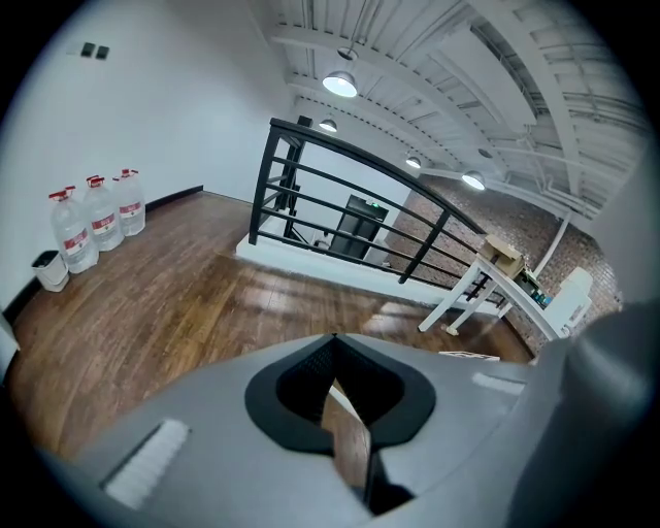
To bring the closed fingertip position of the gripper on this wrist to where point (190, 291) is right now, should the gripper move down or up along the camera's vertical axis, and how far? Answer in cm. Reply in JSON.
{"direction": "down", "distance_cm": 13.2}

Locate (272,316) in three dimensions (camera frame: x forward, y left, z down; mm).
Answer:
(824, 329, 325)

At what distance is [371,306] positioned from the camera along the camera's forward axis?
1208 mm

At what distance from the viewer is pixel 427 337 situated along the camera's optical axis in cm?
109.6

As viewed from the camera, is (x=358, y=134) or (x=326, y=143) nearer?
(x=326, y=143)

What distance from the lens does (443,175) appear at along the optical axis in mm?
4310

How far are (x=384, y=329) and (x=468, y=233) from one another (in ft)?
13.810

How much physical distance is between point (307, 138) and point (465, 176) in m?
3.323

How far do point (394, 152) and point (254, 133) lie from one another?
4895mm

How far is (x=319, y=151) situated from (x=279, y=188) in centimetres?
495.2

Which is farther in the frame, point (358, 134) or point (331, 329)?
point (358, 134)

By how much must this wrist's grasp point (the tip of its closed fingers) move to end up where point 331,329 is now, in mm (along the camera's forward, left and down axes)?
(786, 4, 375)

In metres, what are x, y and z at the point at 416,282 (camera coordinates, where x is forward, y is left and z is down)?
(1.632, -0.969, 0.263)

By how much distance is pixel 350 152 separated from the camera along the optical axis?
0.845 metres

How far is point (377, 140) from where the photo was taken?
4.760 m

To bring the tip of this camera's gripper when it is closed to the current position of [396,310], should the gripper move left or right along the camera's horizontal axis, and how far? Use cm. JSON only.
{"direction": "right", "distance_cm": 56.9}

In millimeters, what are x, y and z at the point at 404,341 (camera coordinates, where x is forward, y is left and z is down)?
(992, -537, 604)

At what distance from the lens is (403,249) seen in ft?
19.226

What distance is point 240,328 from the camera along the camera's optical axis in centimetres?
68.5

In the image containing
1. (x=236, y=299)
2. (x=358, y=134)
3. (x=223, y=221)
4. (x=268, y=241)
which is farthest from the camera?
(x=358, y=134)

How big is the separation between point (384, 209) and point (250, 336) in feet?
23.203

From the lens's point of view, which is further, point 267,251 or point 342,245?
point 342,245

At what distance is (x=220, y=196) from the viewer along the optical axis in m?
1.961

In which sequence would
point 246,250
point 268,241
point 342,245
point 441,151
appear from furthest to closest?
point 342,245, point 441,151, point 268,241, point 246,250

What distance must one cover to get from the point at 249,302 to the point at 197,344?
14.17 inches

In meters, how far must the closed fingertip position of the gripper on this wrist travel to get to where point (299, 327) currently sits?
0.815

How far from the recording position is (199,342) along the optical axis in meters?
0.529
